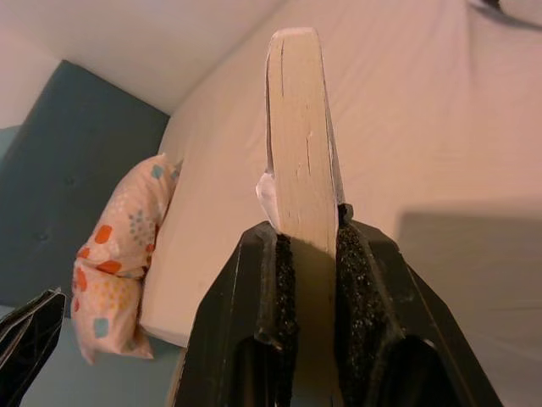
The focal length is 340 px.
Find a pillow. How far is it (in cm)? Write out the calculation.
Location: (113, 260)
Opposite edges: (107, 351), (133, 168)
Span in pixels = sqrt((133 - 107)^2 + (351 - 168)^2) = 185 px
Actual span ≈ 51.8 cm
Distance = focal length * actual span / span in pixels = 340 * 51.8 / 185 = 95.2 cm
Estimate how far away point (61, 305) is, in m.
0.24
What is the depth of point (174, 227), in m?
0.92
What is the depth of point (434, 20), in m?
0.43
